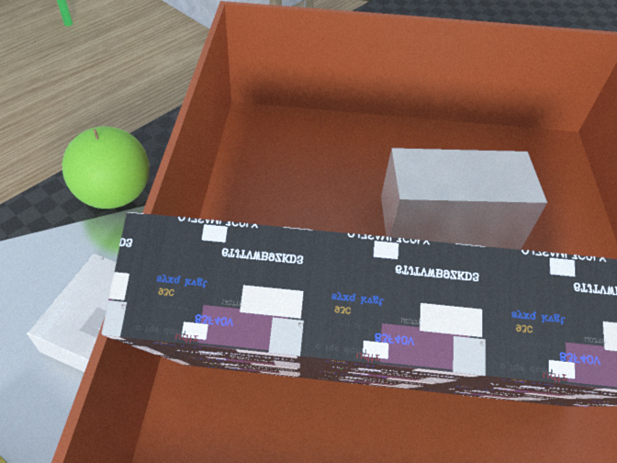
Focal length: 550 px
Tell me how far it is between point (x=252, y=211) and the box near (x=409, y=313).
Point (x=252, y=211) and the box near (x=409, y=313) are 29.9 cm apart.

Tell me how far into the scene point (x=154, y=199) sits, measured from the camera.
From where the picture was taken, point (x=154, y=199) is about 37.1 cm away.

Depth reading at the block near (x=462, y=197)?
From the lens, the block near (x=462, y=197) is about 46.2 cm away.

